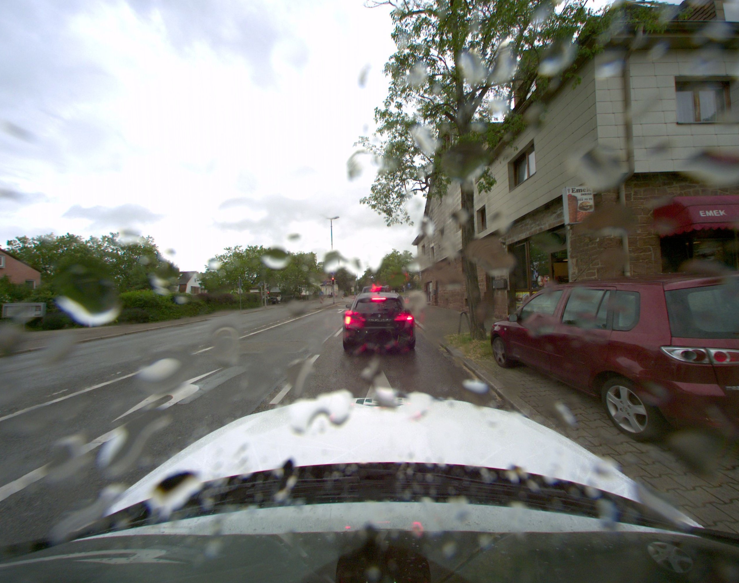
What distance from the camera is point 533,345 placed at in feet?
13.3

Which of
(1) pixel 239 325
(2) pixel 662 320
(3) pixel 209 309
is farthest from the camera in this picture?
(3) pixel 209 309

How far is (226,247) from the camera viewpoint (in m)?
55.9

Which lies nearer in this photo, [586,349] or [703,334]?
[703,334]

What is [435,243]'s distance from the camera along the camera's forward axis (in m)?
21.3

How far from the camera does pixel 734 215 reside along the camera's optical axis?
570 centimetres

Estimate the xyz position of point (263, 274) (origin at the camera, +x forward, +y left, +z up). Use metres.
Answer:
(57.10, 21.17, 3.45)

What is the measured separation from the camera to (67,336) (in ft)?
41.9

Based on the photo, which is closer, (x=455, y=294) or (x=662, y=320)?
(x=662, y=320)

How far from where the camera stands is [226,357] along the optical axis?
6876 millimetres

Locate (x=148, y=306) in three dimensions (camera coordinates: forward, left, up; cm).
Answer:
(1869, 1439, -97)

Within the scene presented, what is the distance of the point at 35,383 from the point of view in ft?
17.6

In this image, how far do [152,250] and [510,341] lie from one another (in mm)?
67561

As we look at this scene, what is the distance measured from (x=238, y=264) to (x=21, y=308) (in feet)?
116

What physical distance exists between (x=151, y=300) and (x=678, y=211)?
24.6 meters

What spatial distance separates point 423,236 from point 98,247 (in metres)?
56.6

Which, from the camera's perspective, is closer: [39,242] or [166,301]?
[166,301]

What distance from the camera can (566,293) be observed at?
12.0ft

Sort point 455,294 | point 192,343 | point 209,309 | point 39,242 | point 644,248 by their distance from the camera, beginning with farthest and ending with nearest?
1. point 39,242
2. point 209,309
3. point 455,294
4. point 192,343
5. point 644,248

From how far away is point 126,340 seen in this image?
11.2 m

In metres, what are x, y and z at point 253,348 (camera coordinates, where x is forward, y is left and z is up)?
(7.91, 3.21, -1.56)

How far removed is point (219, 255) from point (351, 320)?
58.2 m

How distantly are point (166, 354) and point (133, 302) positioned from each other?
14.6 meters
